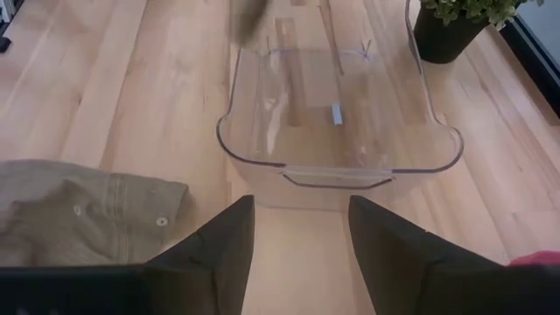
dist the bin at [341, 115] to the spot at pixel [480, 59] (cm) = 22.2
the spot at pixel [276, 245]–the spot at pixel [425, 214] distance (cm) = 14.8
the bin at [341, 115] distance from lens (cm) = 33.8
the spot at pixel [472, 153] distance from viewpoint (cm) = 31.0
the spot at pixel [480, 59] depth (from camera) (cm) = 38.4
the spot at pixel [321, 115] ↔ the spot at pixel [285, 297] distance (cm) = 20.0
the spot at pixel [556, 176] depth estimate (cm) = 29.6
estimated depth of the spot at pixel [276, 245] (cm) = 26.3
